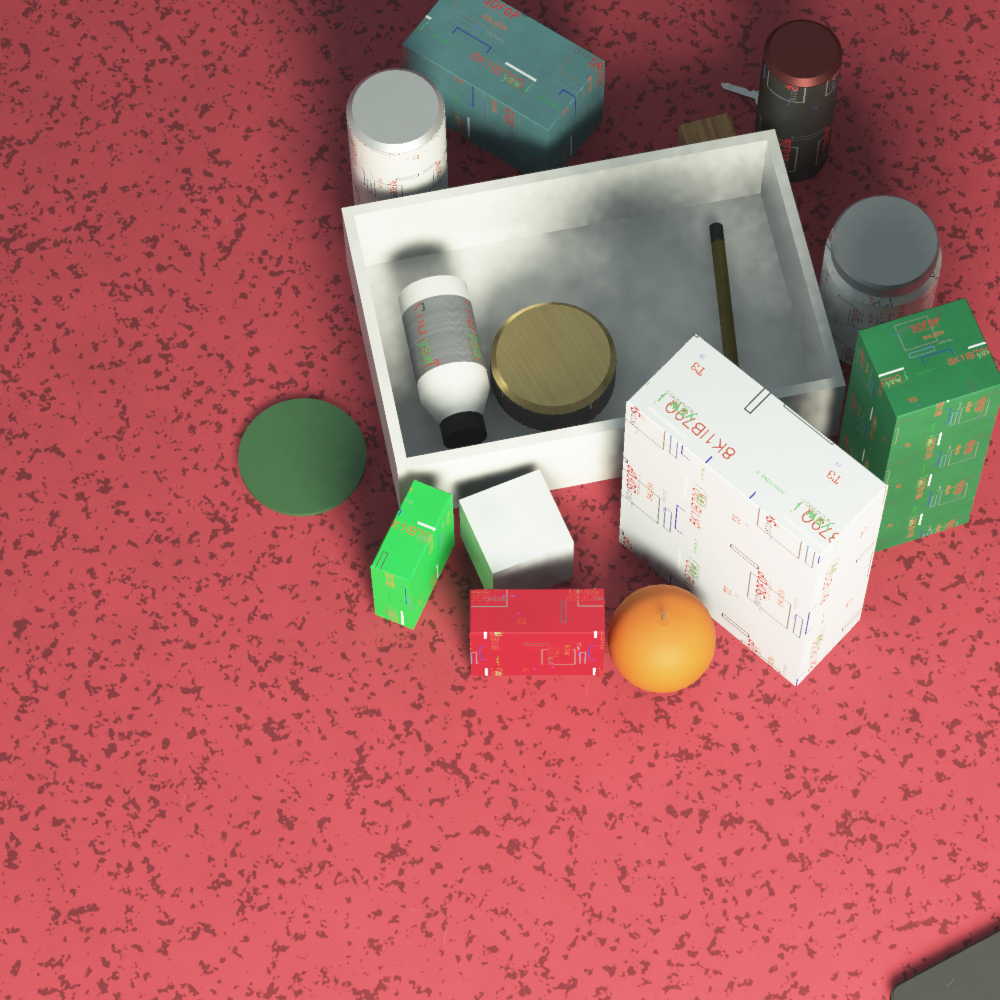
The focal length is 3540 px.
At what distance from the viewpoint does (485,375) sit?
2.37 m

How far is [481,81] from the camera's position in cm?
242.2

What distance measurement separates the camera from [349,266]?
2425 mm

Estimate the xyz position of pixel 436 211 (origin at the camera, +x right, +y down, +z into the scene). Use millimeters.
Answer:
(-43, -196, 2399)

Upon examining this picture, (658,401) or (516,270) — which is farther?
(516,270)

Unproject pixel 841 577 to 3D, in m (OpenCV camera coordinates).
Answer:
(0.213, 0.048, 2.209)

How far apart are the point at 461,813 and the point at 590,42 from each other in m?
0.59

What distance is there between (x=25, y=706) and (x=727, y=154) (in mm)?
603

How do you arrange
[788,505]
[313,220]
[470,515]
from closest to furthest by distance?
[788,505], [470,515], [313,220]

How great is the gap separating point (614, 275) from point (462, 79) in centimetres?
17.0

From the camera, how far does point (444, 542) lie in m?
2.32

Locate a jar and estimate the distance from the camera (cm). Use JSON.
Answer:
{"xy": [878, 267], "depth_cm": 231.4}

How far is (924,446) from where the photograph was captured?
222.2 centimetres

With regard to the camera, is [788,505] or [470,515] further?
[470,515]

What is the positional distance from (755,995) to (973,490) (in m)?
0.36

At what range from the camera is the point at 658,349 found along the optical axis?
241.7cm

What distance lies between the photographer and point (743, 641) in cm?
232.4

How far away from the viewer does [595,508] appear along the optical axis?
2.37 m
